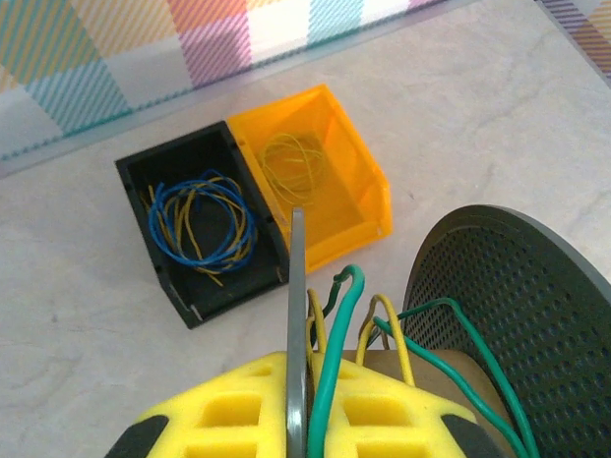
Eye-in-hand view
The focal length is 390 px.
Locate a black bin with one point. (139,178)
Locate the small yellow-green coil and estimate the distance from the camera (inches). (291,168), 18.6 inches
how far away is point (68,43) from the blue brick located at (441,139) I can't spot any blue brick.
